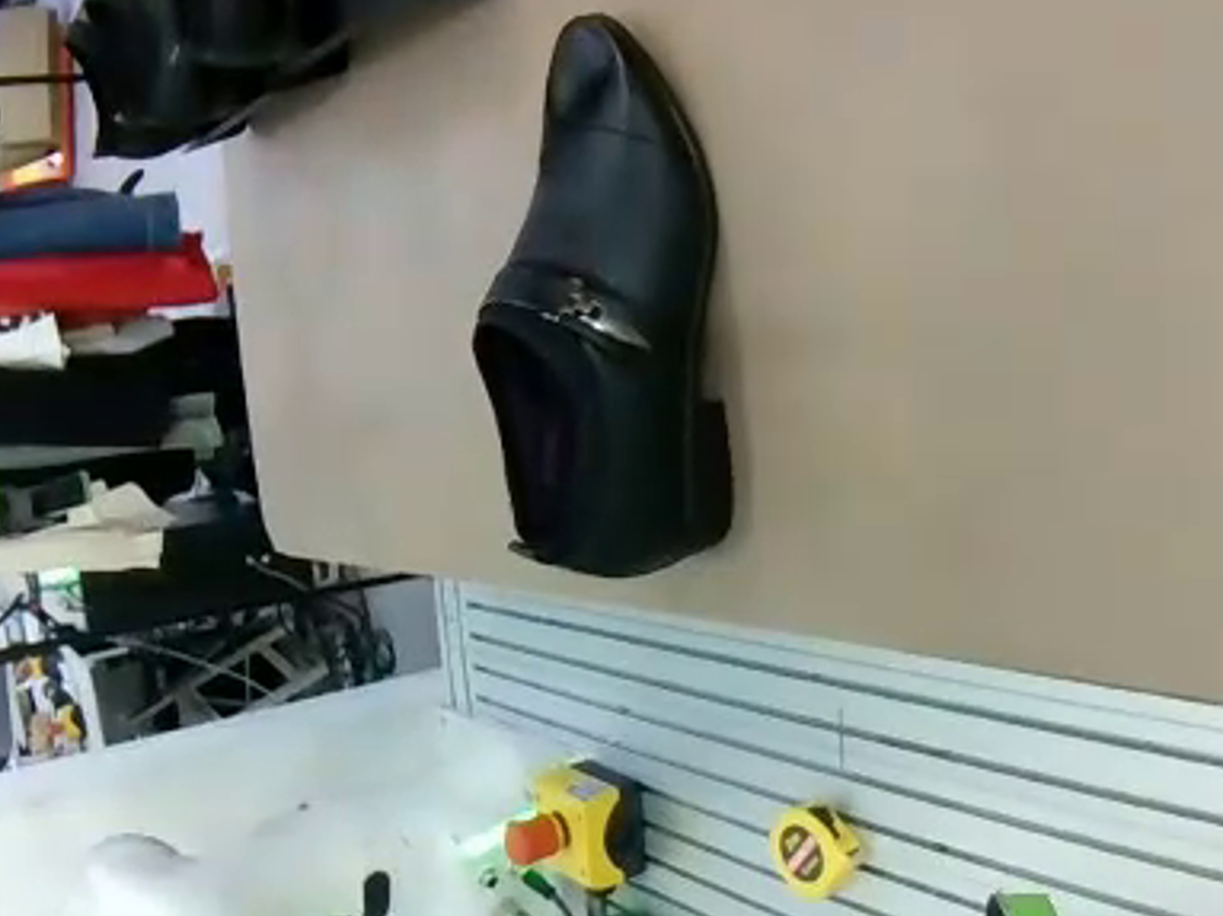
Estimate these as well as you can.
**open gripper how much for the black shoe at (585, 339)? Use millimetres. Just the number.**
101

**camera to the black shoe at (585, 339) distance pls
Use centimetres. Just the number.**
49.7

